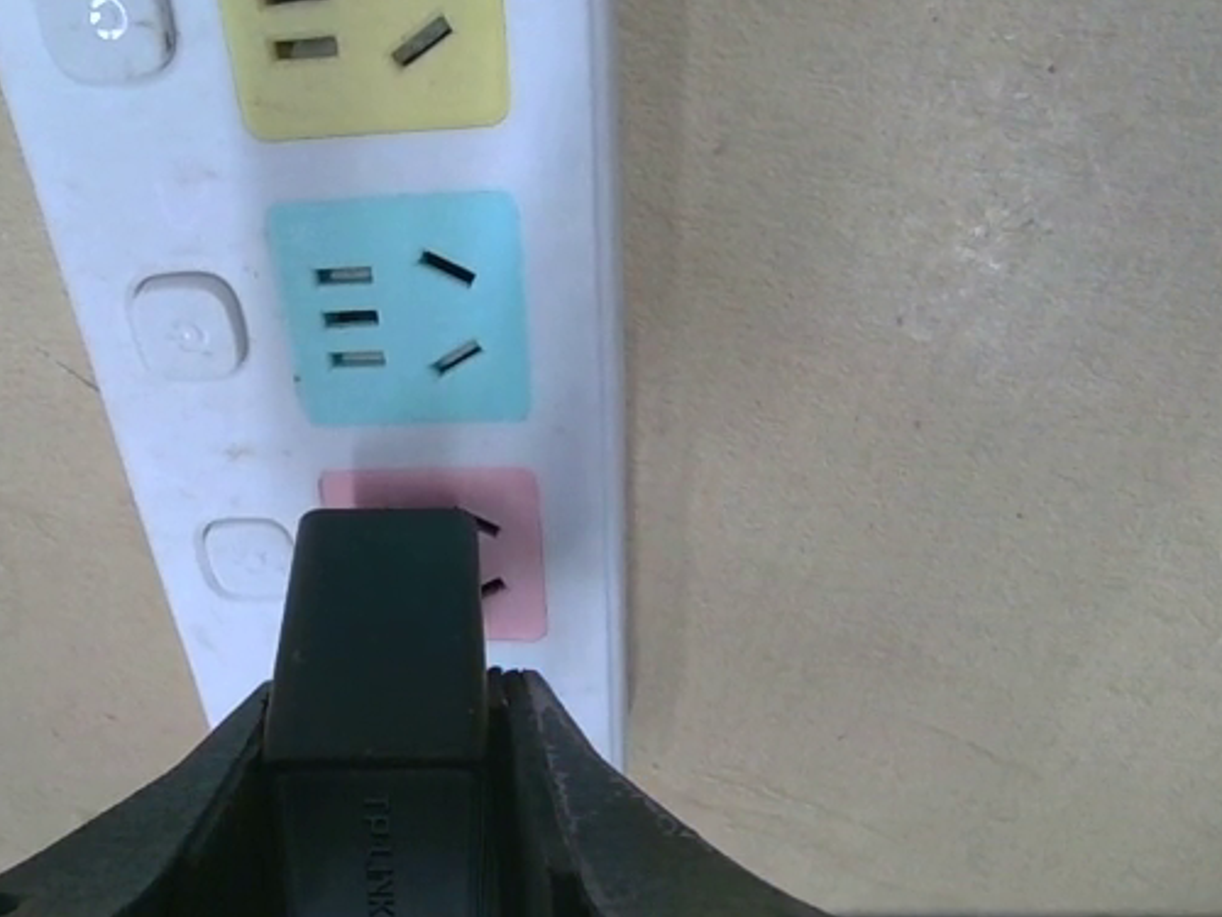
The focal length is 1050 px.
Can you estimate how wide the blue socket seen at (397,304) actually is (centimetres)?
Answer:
The real width of the blue socket seen at (397,304) is roughly 3 centimetres.
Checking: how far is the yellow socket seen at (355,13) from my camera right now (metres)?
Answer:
The estimated depth of the yellow socket seen at (355,13) from the camera is 0.12 metres.
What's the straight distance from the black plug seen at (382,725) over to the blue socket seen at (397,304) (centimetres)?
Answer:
The black plug seen at (382,725) and the blue socket seen at (397,304) are 6 centimetres apart.
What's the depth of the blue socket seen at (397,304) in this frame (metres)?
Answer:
In this image, the depth of the blue socket seen at (397,304) is roughly 0.14 metres.
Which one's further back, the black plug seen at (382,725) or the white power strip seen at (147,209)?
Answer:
Comparing the white power strip seen at (147,209) and the black plug seen at (382,725), the more distant object is the white power strip.
